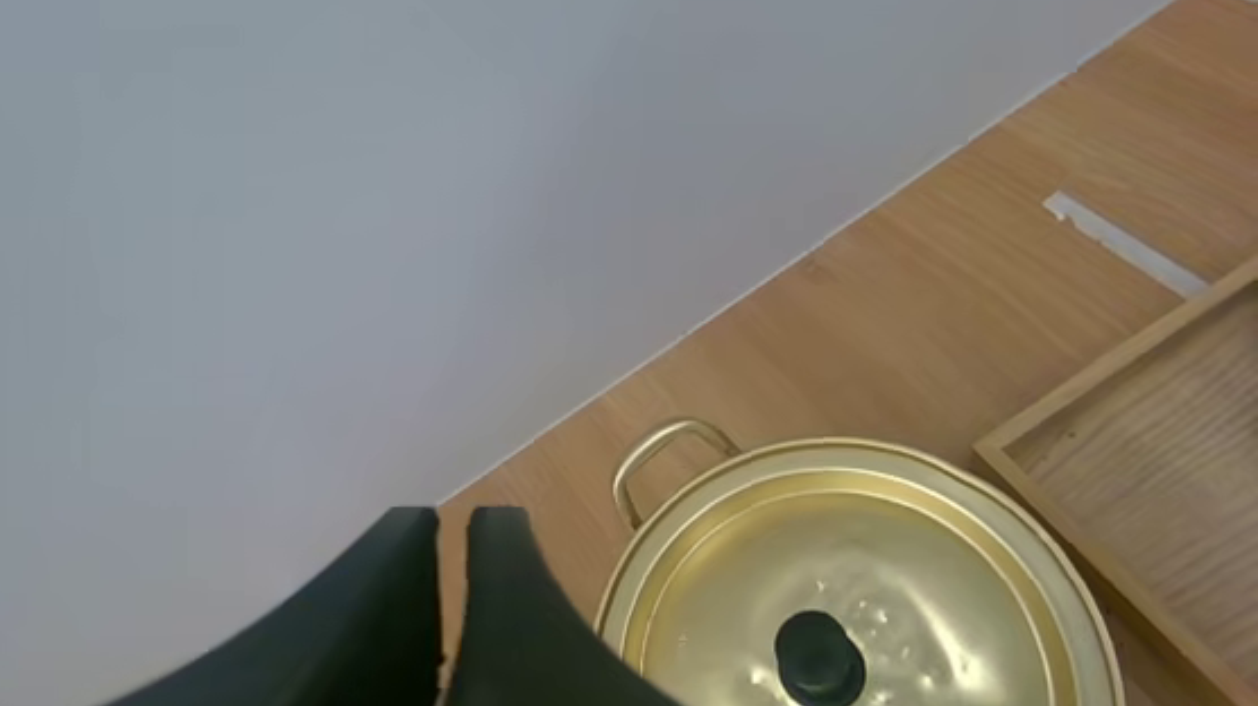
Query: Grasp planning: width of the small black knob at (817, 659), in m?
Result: 0.026m
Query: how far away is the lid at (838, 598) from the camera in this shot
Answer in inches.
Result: 12.0in
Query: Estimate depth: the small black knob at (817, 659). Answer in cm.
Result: 27.3cm
